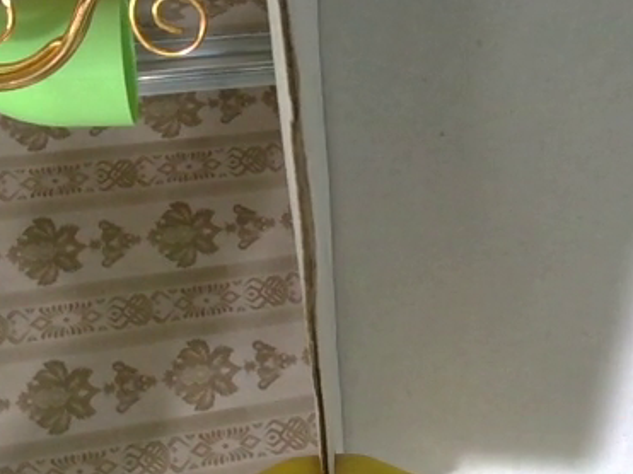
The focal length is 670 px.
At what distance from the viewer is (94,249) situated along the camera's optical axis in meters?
0.66

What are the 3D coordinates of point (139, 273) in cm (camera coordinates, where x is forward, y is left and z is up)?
(66.2, 17.6, -3.6)

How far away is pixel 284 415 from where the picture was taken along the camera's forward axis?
25.50 inches

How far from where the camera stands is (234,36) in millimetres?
692

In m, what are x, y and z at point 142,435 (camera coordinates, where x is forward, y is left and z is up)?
(0.625, 0.163, -0.186)

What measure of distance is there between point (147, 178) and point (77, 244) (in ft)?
0.32

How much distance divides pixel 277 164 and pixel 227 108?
8.3 centimetres

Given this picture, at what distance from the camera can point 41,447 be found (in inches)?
24.00

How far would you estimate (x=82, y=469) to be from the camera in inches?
23.99

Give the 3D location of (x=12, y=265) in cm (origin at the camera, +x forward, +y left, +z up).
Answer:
(64.6, 29.5, -2.7)

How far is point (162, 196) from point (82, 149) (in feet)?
0.32

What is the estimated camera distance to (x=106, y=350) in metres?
0.64

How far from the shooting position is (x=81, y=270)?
2.147 ft

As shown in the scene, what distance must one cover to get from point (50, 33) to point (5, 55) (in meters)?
0.02

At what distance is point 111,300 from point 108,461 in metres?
0.15

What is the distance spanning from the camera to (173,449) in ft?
2.05

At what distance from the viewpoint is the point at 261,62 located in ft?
2.34
